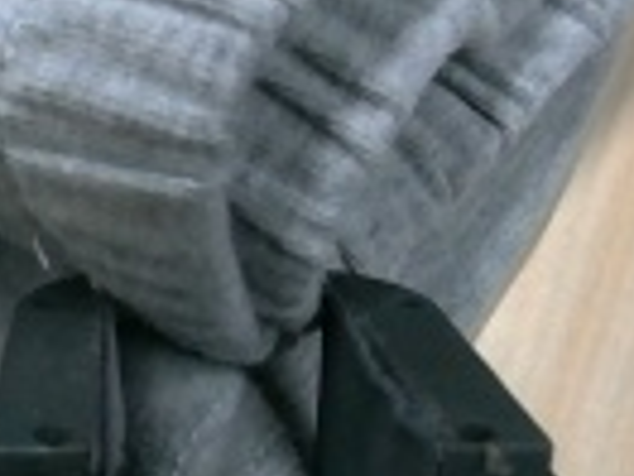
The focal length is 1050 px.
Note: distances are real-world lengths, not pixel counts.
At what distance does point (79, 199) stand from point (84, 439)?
0.92 inches

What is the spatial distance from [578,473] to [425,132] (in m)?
0.045

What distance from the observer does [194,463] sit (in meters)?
0.093

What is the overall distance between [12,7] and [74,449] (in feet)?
0.130

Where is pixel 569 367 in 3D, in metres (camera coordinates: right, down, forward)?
(0.031, 0.017, 0.139)

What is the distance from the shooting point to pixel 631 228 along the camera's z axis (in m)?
0.154

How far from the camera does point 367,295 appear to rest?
9.6 centimetres

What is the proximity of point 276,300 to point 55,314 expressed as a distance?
0.021 meters

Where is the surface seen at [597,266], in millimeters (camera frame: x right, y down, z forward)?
(37, 4, 149)

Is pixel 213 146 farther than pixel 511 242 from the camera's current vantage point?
No

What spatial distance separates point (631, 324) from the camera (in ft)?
0.476

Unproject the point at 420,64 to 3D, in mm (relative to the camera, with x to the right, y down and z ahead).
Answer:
(9, -16, 103)

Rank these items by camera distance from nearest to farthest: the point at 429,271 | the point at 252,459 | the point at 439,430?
the point at 439,430 → the point at 252,459 → the point at 429,271

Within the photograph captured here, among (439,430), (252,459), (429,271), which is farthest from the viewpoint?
(429,271)

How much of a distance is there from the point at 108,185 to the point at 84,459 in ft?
0.080

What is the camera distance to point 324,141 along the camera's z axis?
9.9cm

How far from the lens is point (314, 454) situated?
97 millimetres

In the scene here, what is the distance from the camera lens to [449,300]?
12.3 cm

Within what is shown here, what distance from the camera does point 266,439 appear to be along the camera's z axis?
0.317 ft

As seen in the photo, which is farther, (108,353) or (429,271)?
(429,271)

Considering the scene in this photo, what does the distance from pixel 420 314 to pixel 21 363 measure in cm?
3.5

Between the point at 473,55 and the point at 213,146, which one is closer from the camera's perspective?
the point at 213,146

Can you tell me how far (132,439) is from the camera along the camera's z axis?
93 millimetres
